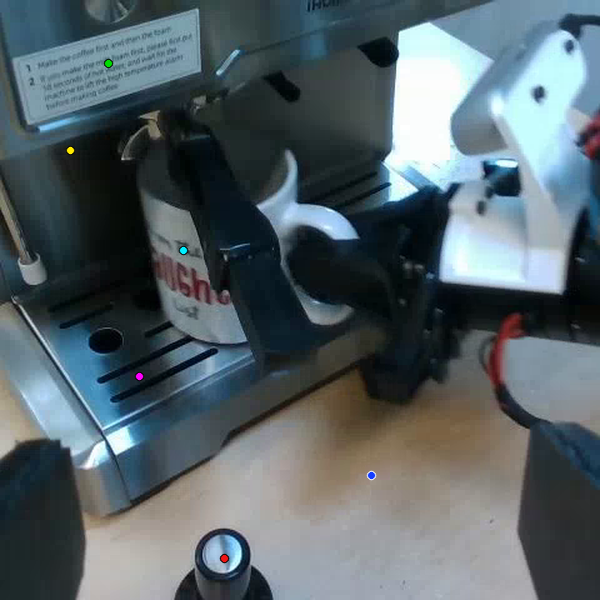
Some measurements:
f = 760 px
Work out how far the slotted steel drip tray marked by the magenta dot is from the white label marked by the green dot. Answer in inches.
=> 7.7 in
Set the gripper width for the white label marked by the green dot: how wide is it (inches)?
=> 0.9 in
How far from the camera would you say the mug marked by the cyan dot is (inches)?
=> 14.9 in
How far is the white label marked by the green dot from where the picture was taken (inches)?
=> 10.1 in
